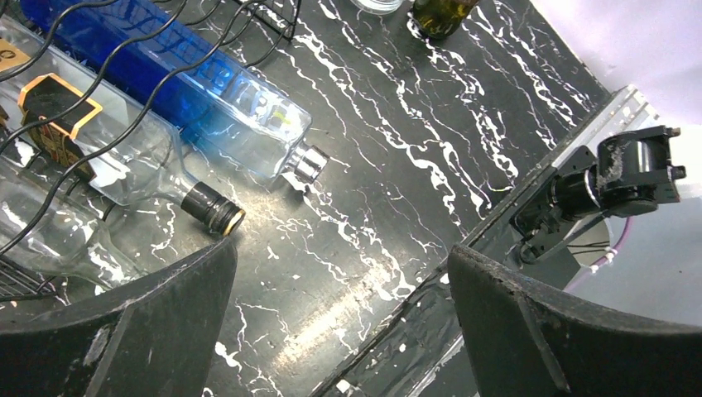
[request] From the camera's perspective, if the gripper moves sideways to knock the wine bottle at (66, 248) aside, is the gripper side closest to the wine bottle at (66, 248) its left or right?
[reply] left
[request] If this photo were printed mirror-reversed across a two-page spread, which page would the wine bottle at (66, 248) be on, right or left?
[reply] right
